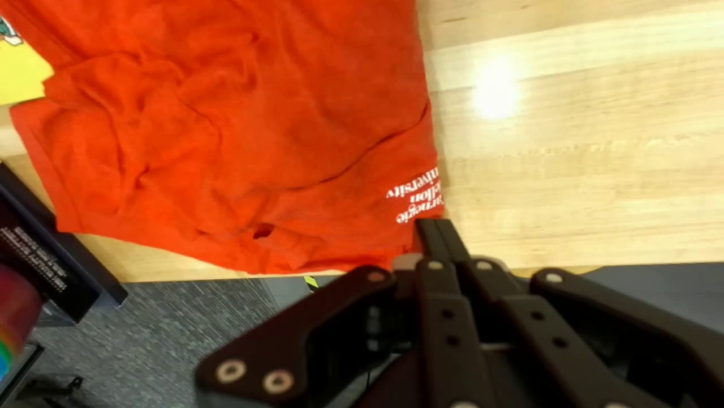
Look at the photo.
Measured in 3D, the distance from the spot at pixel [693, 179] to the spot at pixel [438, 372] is 0.297 metres.
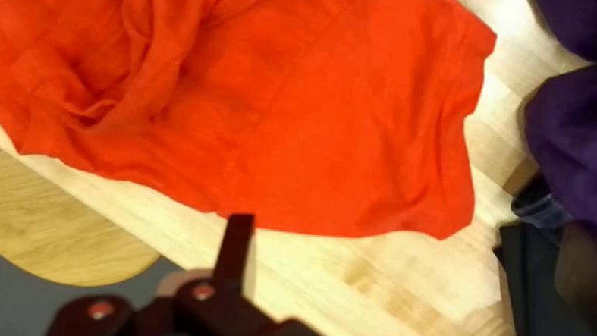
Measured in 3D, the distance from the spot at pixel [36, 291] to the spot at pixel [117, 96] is 1.603 metres.
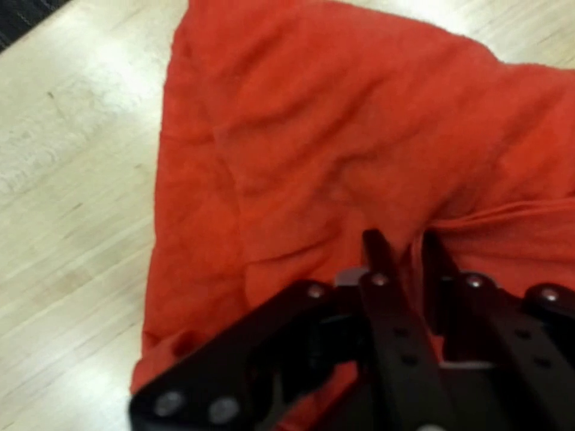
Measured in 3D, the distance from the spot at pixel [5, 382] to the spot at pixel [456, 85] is 0.246 metres.
